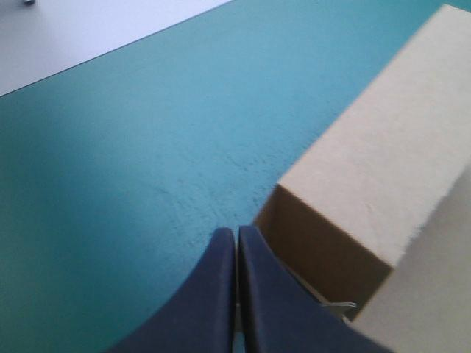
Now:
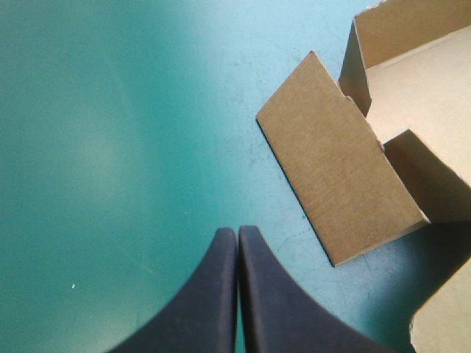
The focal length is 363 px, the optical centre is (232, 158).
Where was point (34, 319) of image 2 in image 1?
out of view
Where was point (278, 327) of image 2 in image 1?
on the gripper
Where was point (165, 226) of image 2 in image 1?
out of view
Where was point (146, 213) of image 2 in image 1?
out of view
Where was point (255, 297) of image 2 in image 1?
on the gripper
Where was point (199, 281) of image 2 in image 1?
on the gripper
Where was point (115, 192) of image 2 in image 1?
out of view
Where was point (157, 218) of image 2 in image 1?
out of view
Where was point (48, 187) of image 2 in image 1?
out of view
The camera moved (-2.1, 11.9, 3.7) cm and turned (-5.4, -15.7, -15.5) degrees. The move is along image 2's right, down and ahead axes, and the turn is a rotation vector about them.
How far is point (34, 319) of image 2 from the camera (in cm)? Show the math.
Match in image 1: out of view, so can't triangulate
Depth ~ 31.1 cm
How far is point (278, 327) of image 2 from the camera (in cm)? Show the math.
Match in image 1: it moves with the camera, so can't triangulate
Depth ~ 6.5 cm
